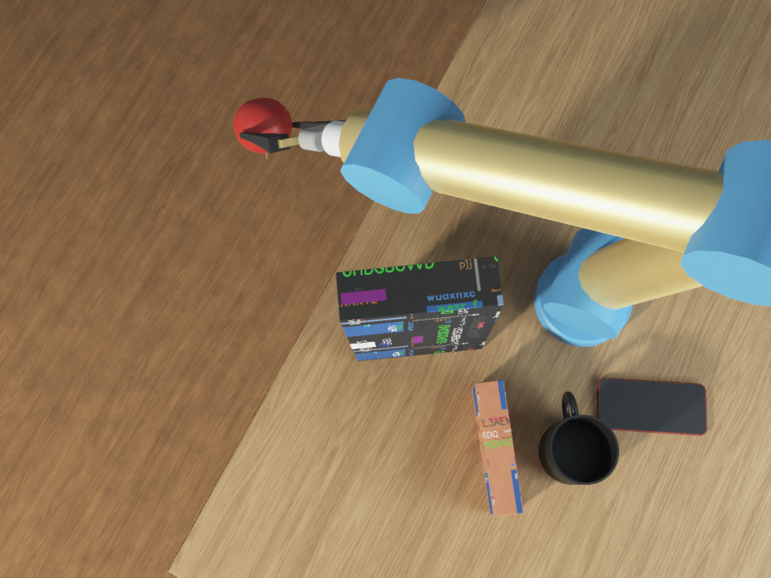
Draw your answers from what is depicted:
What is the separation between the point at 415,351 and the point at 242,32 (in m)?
1.50

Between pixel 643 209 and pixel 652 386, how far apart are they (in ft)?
1.58

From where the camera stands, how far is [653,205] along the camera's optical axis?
2.479ft

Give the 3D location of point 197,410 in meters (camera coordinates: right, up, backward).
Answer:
(-0.482, -0.313, -2.075)

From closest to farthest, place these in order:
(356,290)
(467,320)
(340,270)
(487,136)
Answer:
(487,136) → (356,290) → (467,320) → (340,270)

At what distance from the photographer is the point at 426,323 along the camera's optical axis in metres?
0.97

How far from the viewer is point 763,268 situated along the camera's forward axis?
691 millimetres

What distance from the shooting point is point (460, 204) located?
1.25 meters

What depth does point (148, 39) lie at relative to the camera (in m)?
2.33

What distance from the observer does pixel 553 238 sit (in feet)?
4.05

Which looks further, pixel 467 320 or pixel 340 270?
pixel 340 270

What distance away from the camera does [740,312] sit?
1.20m

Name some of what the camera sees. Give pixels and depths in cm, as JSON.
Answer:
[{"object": "box", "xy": [419, 307], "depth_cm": 90.7}]

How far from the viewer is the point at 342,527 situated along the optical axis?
1145 millimetres

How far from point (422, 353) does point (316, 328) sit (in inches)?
6.47

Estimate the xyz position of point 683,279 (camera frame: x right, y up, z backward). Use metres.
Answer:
(0.311, 0.010, -0.841)

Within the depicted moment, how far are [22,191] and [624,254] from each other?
6.042 feet

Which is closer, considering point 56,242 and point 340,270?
point 340,270
